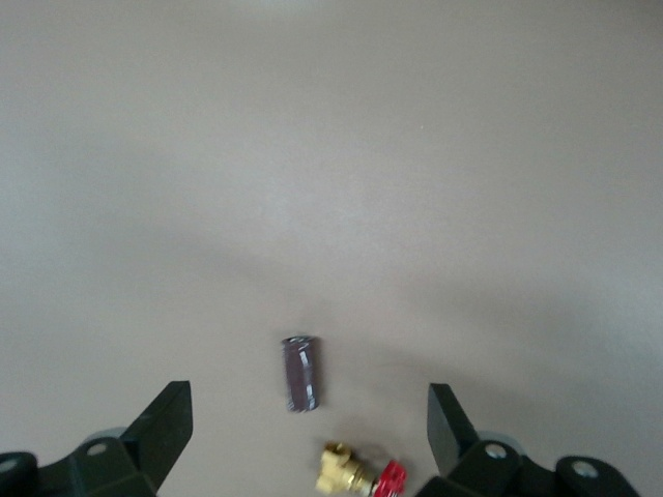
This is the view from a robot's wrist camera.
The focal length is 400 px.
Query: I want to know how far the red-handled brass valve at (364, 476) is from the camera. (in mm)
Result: In this image, the depth of the red-handled brass valve at (364, 476) is roughly 336 millimeters.
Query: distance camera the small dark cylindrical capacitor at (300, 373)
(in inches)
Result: The camera is separated from the small dark cylindrical capacitor at (300, 373) by 13.7 inches.
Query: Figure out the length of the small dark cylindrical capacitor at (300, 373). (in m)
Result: Based on the photo, the length of the small dark cylindrical capacitor at (300, 373) is estimated at 0.066 meters.
